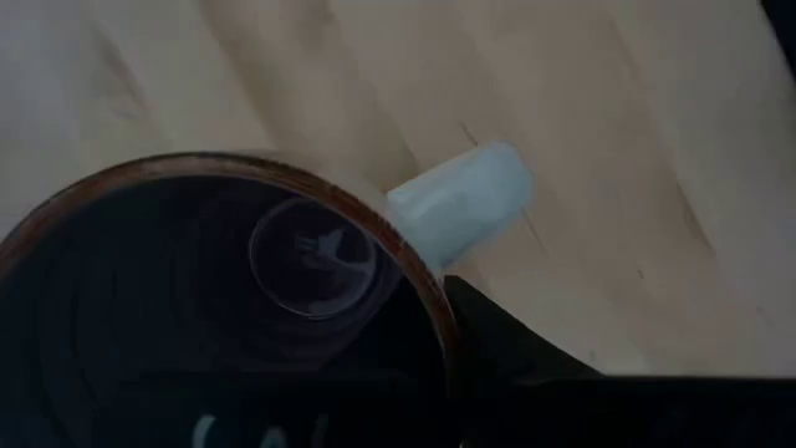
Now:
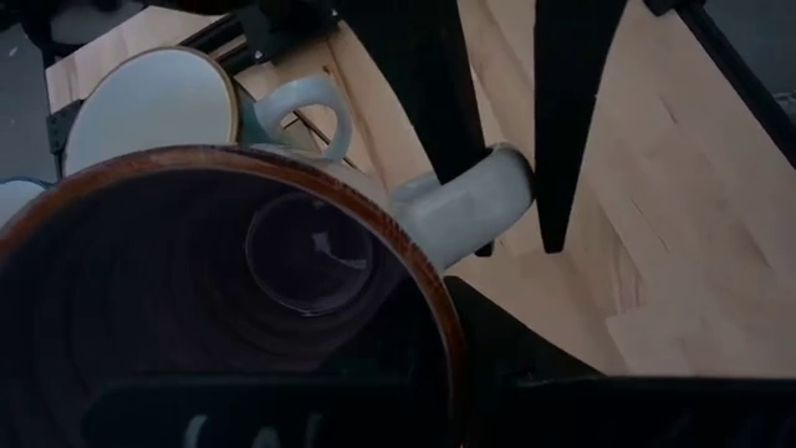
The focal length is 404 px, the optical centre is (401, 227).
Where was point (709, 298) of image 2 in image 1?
[599, 310]
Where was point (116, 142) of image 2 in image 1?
out of view
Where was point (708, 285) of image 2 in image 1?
[598, 288]
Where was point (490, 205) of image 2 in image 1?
moved
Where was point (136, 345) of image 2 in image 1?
moved
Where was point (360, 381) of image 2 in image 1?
on the gripper
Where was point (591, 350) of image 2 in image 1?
hidden
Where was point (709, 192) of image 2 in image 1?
[608, 95]
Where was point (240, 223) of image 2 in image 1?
moved
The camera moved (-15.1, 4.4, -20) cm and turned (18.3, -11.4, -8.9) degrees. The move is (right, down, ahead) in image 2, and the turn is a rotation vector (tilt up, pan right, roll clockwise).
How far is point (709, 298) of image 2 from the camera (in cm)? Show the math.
Match in image 1: (599, 310)
Lens distortion: small
Without the rotation = (599, 310) rotated by (-18.3, 11.4, 8.9) degrees = (722, 533)
Shift in y = 533 - 298 = 235 px
Pixels from centre = 533 - 227 = 306 px
Depth = (focal length * move down - pixels from centre * move ahead) / shift = (404 * 4.4 - 306 * (-20)) / 235 = (1777.6 - (-6120)) / 235 = 7897.6 / 235 = 33.6 cm
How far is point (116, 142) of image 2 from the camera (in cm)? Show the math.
Match in image 1: out of view, so can't triangulate
Depth by eye ~ 19.0 cm
